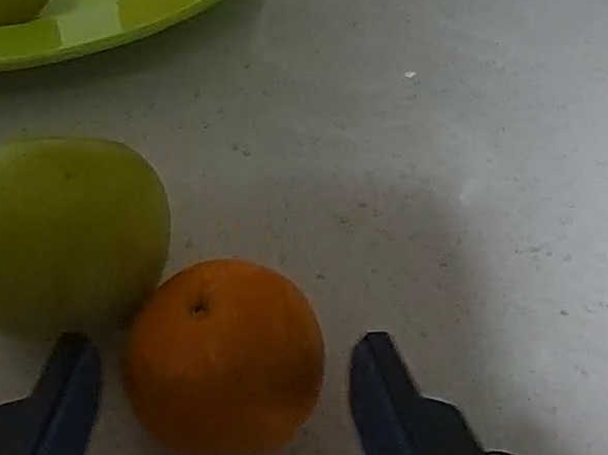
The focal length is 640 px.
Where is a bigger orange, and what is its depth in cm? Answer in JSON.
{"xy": [221, 356], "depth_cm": 11.2}
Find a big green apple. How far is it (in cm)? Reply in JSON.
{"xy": [59, 236], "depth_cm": 11.8}
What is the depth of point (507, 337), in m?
0.156
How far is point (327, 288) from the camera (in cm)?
16.4
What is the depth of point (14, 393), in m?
0.137
